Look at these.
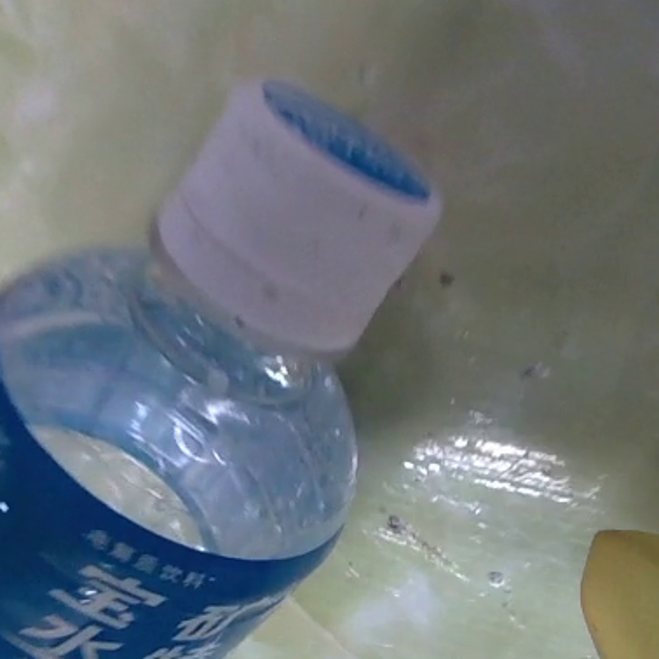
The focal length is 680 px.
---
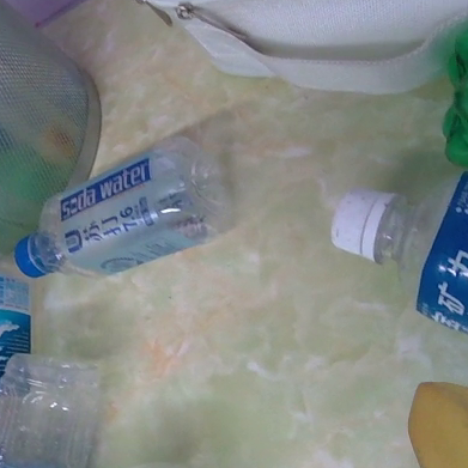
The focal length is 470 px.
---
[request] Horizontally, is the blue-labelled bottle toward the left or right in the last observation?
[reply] Left
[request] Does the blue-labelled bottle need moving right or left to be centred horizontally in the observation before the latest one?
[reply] Right
